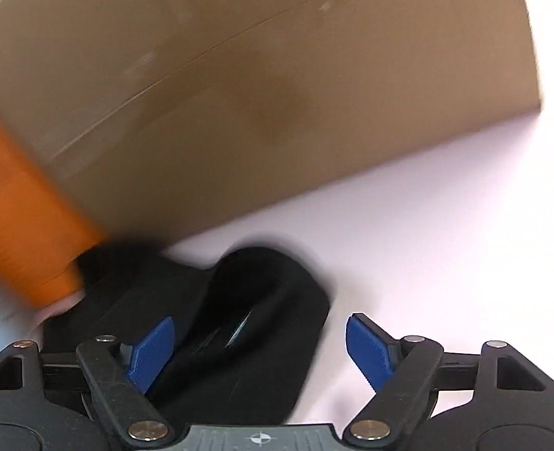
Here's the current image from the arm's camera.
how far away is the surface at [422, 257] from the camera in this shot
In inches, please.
8.5 inches
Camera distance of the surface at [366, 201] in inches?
10.6 inches
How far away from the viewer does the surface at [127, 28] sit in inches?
9.3 inches
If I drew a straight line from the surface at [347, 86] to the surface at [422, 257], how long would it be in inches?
5.4 inches
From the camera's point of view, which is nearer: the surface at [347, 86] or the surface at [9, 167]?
the surface at [347, 86]
